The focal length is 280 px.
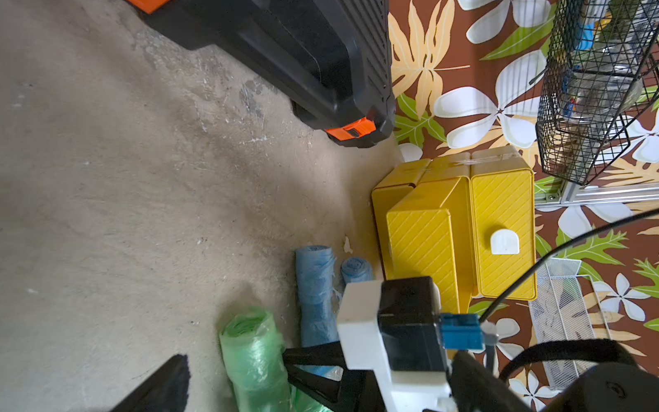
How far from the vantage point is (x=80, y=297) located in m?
0.123

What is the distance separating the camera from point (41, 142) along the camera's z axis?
0.117 meters

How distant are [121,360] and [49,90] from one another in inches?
4.85

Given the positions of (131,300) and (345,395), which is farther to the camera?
(345,395)

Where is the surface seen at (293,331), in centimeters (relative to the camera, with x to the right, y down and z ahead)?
(-3.4, 11.2, 26.0)

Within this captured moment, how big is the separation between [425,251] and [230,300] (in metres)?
0.214

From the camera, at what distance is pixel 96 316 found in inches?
5.04

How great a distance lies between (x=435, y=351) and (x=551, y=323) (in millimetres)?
830

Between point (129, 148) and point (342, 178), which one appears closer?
point (129, 148)

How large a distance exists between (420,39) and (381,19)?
8.48 inches

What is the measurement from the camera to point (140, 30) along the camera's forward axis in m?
0.158

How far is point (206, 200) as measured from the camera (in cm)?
18.7

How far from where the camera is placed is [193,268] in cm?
17.4

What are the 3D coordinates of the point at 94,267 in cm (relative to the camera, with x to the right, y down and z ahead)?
(-11.2, 2.7, 12.9)

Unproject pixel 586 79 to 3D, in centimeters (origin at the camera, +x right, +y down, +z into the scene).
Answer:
(33.3, -15.3, 36.9)

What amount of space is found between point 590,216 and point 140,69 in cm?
105.4

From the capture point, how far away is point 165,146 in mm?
165

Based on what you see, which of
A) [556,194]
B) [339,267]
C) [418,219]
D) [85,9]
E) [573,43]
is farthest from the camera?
[556,194]

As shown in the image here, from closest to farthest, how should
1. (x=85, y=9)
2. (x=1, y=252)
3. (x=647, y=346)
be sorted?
(x=1, y=252) < (x=85, y=9) < (x=647, y=346)

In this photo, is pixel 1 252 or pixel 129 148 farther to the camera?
pixel 129 148

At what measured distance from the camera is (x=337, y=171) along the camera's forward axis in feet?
1.208

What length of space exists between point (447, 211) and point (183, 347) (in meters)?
0.256

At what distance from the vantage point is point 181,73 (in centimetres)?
17.8
